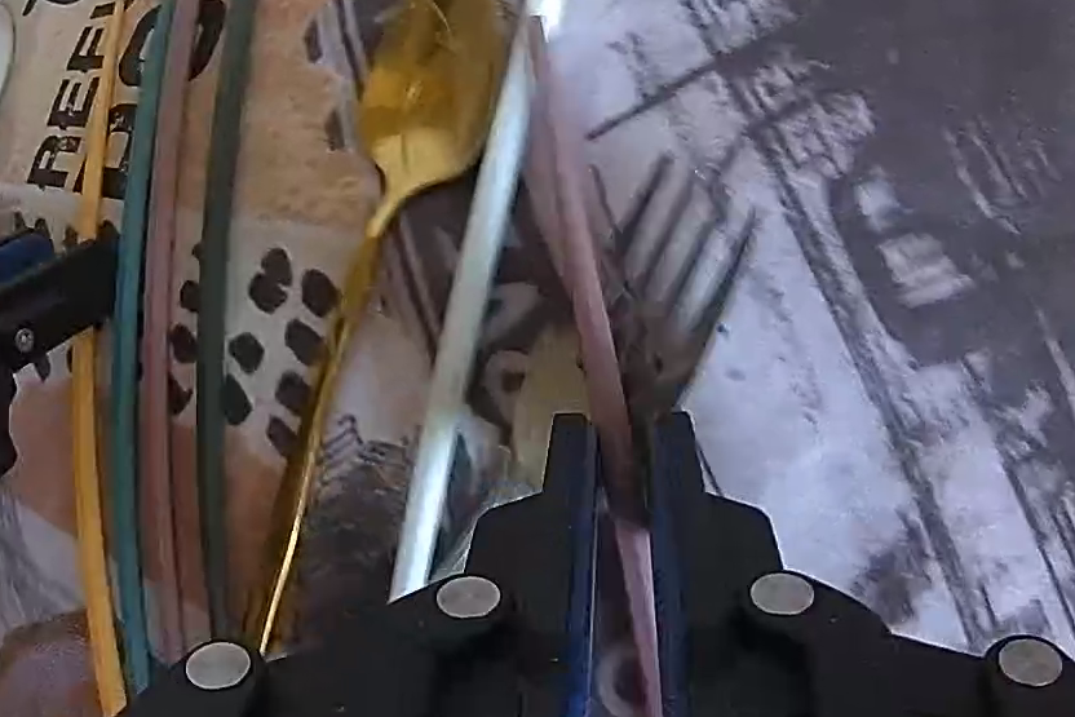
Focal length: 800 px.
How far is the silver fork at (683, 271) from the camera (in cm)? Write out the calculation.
True size ≈ 3.8 cm
Opposite edges: (670, 158), (696, 375)
Size in the image = √((696 − 670)² + (375 − 158)²) = 219 px
Distance from the camera = focal length × true size ÷ size in the image = 800 × 3.8 ÷ 219 = 13.9 cm
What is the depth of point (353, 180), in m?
0.157
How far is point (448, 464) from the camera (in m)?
0.133
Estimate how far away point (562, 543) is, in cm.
8.8
